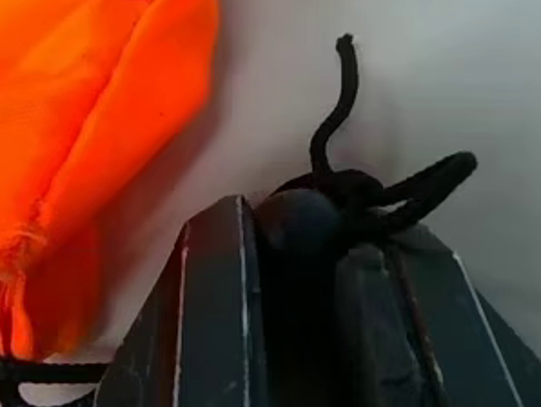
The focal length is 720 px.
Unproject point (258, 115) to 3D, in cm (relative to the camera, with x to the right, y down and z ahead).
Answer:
(-0.2, -1.3, 10.7)

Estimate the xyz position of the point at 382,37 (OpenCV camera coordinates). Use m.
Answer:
(0.018, -0.027, 0.117)

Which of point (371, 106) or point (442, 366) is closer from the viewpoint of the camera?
point (442, 366)

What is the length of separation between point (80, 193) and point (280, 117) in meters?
0.035

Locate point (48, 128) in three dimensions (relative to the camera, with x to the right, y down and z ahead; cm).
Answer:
(-2.7, -0.9, 8.6)

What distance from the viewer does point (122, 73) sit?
0.090 metres

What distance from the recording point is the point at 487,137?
0.107m

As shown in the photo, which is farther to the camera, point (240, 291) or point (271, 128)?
point (271, 128)

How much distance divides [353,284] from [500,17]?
0.219 feet

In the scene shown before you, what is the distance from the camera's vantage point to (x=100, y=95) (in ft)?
0.290

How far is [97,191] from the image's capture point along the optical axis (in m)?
0.089

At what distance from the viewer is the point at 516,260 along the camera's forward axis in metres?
0.098

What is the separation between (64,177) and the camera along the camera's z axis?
0.277 ft

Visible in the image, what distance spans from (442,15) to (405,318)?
6.7 centimetres

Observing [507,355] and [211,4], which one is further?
[211,4]

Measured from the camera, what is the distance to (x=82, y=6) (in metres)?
0.103

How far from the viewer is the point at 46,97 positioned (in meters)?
0.088

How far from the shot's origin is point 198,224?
80 millimetres

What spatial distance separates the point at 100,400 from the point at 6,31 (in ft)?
0.228

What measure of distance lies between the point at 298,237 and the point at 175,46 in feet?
0.113
